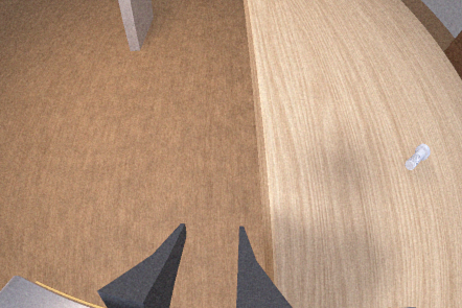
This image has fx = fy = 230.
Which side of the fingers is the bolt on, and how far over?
right 20.7 cm
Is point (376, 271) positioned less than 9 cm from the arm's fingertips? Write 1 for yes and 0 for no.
0
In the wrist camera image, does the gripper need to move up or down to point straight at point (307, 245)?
down
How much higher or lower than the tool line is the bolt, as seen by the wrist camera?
up 0.1 cm
